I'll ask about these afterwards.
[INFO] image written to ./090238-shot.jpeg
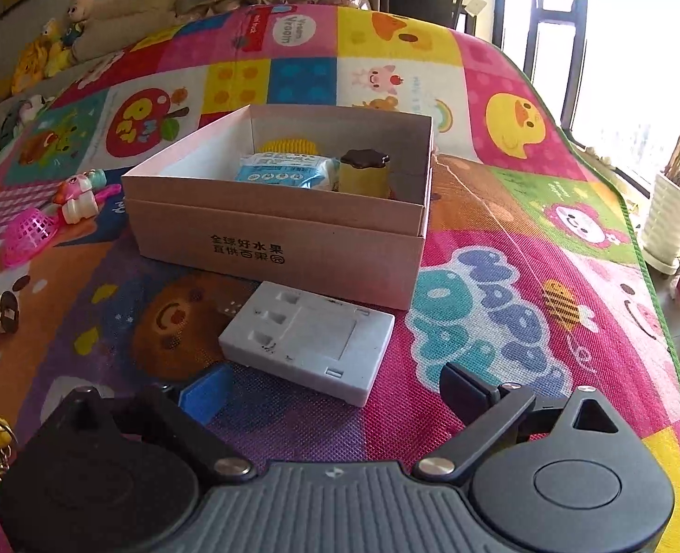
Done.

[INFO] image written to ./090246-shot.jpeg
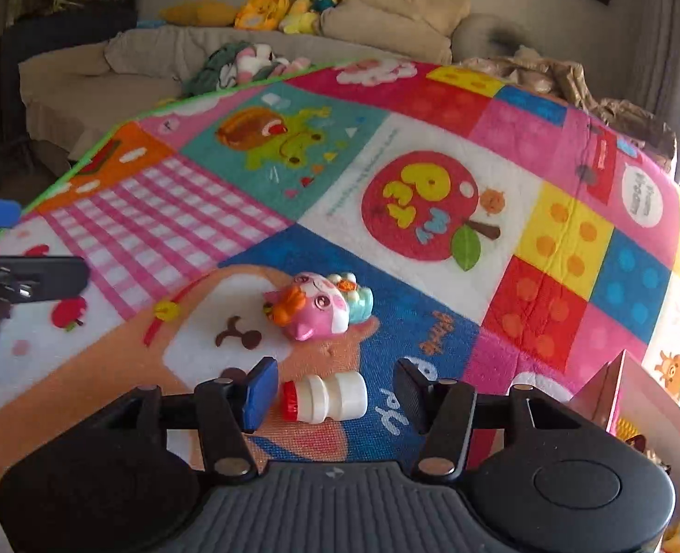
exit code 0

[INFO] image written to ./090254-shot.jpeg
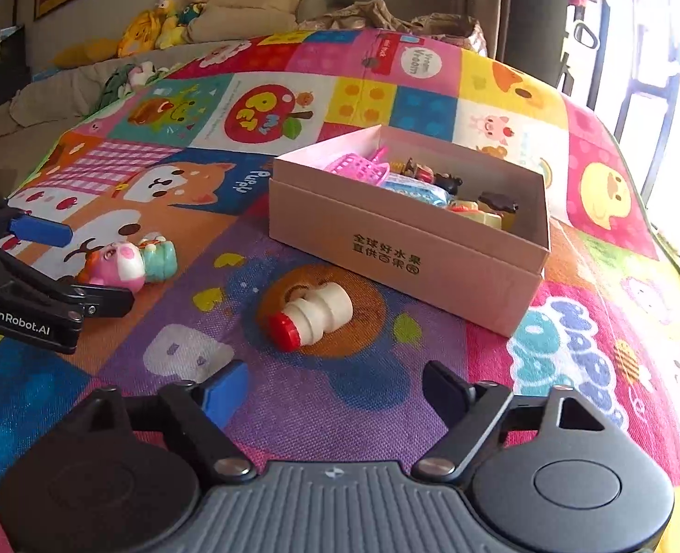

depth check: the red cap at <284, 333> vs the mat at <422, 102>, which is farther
The mat.

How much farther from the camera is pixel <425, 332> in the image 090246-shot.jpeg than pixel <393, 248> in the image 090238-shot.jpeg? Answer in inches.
3.2 inches.

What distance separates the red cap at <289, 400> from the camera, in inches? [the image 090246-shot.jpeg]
6.5 inches.

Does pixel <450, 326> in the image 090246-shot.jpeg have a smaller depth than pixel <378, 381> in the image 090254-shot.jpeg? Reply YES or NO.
NO.

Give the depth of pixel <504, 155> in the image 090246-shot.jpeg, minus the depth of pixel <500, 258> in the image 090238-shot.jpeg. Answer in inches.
4.1 inches.

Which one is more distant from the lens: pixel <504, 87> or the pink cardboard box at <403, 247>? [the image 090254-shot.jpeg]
Pixel <504, 87>.

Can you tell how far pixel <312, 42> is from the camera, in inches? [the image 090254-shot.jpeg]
22.0 inches.

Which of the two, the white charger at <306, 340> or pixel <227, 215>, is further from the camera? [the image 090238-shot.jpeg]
Pixel <227, 215>.

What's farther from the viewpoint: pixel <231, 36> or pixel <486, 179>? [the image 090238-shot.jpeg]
Pixel <231, 36>.

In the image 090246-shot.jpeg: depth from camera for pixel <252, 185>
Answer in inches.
14.5 inches.

